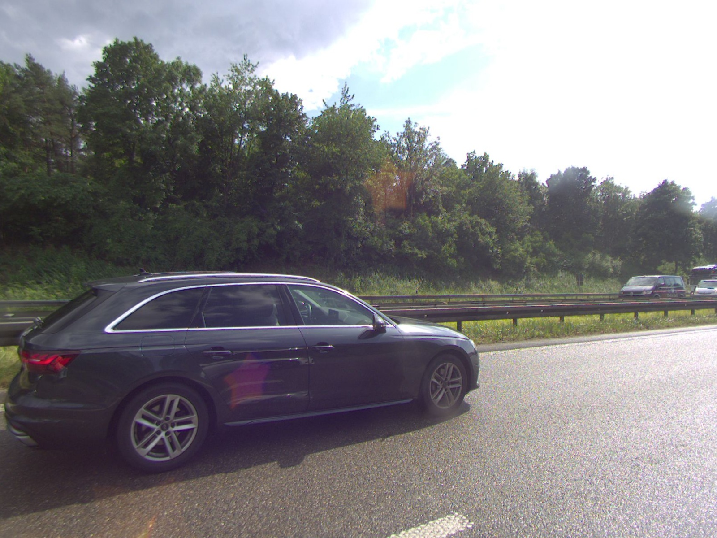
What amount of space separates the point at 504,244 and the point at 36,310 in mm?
53160

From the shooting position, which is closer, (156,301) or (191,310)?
(156,301)

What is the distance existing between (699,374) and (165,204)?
37.4 m

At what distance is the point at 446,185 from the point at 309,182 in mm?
15280

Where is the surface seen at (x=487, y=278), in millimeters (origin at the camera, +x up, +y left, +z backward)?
(-947, -13520, -46970)

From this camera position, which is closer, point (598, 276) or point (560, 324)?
point (560, 324)

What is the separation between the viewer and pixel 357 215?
42738mm

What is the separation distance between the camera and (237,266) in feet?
113

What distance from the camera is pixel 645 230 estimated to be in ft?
214

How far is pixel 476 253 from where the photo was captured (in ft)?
168

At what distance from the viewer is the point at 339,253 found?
39084mm

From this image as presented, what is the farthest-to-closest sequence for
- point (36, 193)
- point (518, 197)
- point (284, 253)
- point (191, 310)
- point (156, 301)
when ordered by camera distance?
1. point (518, 197)
2. point (284, 253)
3. point (36, 193)
4. point (191, 310)
5. point (156, 301)

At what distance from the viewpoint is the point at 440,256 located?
1754 inches

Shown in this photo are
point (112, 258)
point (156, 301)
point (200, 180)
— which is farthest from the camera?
point (200, 180)

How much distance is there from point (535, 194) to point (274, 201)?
140 ft

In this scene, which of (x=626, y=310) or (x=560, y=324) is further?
(x=626, y=310)

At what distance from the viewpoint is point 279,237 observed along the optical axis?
3790 centimetres

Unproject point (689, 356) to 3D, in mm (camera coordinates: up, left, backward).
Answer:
(-1552, -6101, -8438)

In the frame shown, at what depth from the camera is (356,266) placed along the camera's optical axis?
40.6 m

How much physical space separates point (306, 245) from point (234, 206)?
22.7ft

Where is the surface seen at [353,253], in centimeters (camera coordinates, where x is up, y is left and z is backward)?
(137, 52, -4034)

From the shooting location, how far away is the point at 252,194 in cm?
3661

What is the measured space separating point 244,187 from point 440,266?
69.6ft
